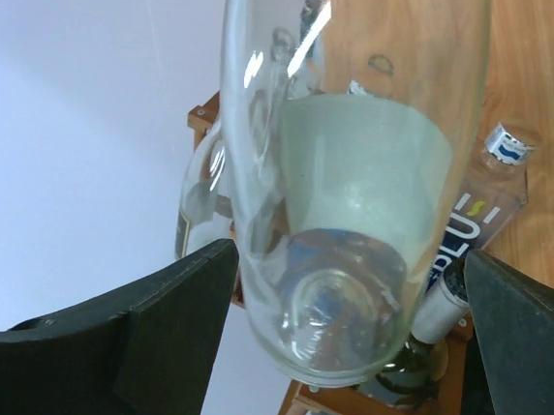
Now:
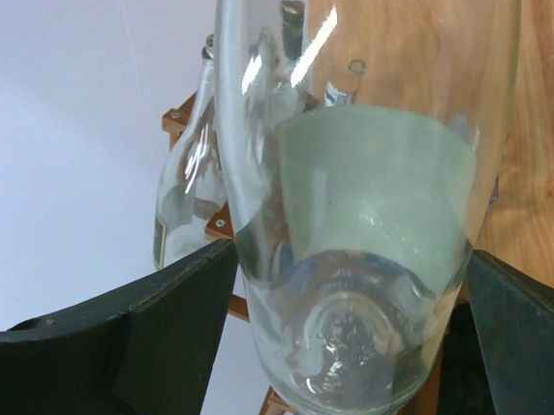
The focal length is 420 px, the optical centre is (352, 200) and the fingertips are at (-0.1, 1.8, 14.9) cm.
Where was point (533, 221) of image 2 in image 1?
out of view
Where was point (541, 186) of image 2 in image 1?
out of view
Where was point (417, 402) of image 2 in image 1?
[440, 405]
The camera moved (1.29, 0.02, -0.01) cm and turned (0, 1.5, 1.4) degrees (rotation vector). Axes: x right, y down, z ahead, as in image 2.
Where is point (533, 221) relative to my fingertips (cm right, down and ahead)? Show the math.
Match in image 1: out of view, so can't triangulate
Depth ≈ 36.6 cm
Right of the camera = (x - centre x) * depth / focal length = (533 - 352) * 36.6 / 420 = 15.8 cm
Down from the camera = (y - centre y) * depth / focal length = (221 - 200) * 36.6 / 420 = 1.8 cm
From the fingertips = (right, down, depth) - fingertips = (15.8, 1.8, 36.6) - (-0.1, 1.8, 14.9) = (15.9, 0.0, 21.7) cm
Would closing now pinch that exact spot? no
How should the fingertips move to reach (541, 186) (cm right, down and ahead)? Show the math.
Match in image 1: out of view, so can't triangulate
Depth ≈ 35.3 cm
Right of the camera ≈ 16.1 cm
Down from the camera ≈ -1.2 cm
From the fingertips = (right, down, depth) - fingertips = (16.1, -1.2, 35.3) - (-0.1, 1.8, 14.9) = (16.2, -3.0, 20.4) cm
Would closing now pinch that exact spot? no
